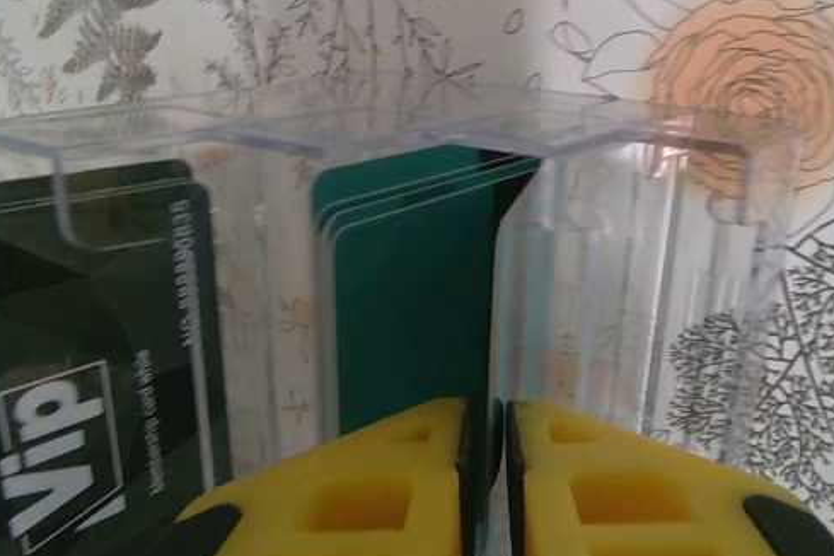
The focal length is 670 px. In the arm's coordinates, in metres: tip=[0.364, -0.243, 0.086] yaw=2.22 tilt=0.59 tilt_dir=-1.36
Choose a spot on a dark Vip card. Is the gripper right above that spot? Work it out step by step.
Dark Vip card: at (63, 374)
Where the gripper would land: (646, 280)
Error right in the picture ≈ -0.060 m
Error up in the picture ≈ 0.005 m, after correcting for the viewing angle (in raw pixels, the point is below the landing spot)
Picture right, in the arm's axes = (cos(yaw), sin(yaw)) = (cos(2.22), sin(2.22)) = (-0.605, 0.797)
Picture up, in the arm's axes = (-sin(yaw), cos(yaw)) = (-0.797, -0.605)
Move = error right × picture right + error up × picture up = -0.060 × (-0.605, 0.797) + 0.005 × (-0.797, -0.605) = (0.032, -0.051) m
Target = tip + move = (0.364, -0.243) + (0.032, -0.051) = (0.396, -0.294) m
Length of the move = √(0.032² + (-0.051)²) = 0.060 m
Lined up (within 0.02 m)? 0.060 ≥ 0.02, so no
